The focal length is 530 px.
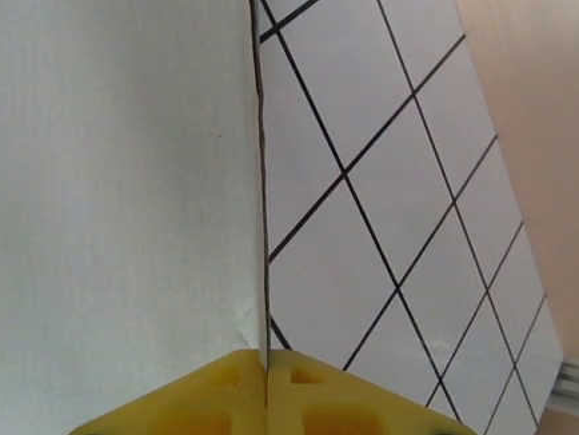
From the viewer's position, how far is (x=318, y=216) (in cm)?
31.9

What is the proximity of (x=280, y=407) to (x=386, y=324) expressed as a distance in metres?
0.313

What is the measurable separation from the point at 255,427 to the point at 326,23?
0.290 meters

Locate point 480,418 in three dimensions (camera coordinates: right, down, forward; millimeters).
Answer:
(167, 175, 482)

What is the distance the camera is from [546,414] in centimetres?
61.3

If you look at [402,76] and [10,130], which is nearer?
[10,130]

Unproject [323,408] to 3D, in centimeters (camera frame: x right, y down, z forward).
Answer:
(0.4, 2.6, 7.3)

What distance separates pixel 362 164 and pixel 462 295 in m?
0.171

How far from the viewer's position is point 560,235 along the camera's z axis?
20.45 inches

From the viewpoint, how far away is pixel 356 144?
0.343 m

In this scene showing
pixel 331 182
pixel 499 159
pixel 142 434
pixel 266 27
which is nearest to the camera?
pixel 142 434

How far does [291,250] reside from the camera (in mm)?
303

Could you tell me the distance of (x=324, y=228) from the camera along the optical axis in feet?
1.061

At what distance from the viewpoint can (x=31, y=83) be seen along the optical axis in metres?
0.182

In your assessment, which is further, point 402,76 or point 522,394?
point 522,394

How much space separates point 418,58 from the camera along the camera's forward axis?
0.390m

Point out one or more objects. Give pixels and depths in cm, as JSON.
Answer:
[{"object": "box", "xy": [40, 192], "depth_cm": 18.1}]
